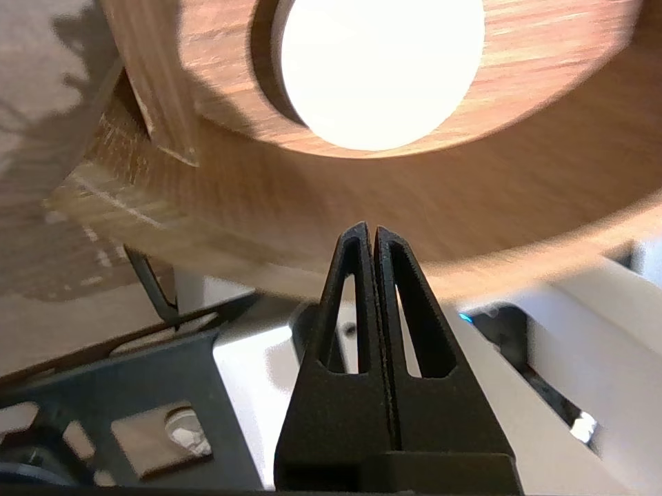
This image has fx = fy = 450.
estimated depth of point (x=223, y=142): 8.4 inches.
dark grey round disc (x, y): Not in the image.
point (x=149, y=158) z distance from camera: 6.0 inches.
